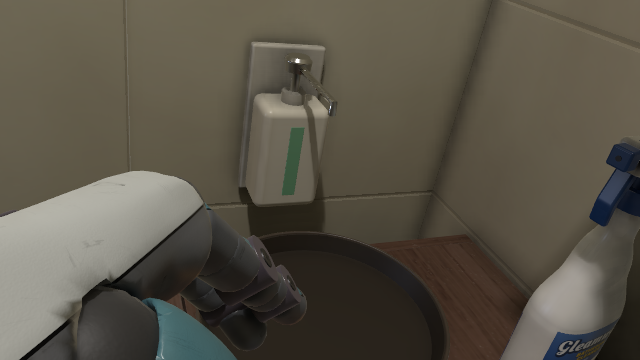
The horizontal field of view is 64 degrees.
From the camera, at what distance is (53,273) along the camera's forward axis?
8.6cm

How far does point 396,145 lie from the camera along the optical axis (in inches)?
28.71

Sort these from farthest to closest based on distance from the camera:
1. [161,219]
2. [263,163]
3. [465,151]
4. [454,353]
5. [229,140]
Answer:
[465,151] → [229,140] → [263,163] → [454,353] → [161,219]

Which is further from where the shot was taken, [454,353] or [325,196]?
[325,196]

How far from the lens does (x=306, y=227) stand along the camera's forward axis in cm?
75.0

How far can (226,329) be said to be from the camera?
0.801 ft

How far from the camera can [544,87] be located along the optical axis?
0.59 metres

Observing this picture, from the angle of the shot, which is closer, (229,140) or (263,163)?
(263,163)

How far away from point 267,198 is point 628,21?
16.42 inches

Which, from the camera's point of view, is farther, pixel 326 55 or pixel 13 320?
pixel 326 55

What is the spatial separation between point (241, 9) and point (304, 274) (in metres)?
0.30

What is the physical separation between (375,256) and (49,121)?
396 mm

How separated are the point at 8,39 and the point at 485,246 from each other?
1.993 feet

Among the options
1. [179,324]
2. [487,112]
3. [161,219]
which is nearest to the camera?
[179,324]

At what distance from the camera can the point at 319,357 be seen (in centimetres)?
49.0

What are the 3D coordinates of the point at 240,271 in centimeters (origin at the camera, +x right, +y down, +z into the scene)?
(-2.9, 3.4, 18.7)

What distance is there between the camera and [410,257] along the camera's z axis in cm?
65.9

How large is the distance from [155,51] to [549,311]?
1.512 ft

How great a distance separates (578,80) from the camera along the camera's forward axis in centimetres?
54.7

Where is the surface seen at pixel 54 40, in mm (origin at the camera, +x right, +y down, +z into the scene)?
(-263, -138, 507)

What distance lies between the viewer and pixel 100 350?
85 mm

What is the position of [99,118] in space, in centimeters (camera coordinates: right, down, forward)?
(-24.3, -6.8, 56.2)

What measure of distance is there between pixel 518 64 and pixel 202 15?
37.8 cm
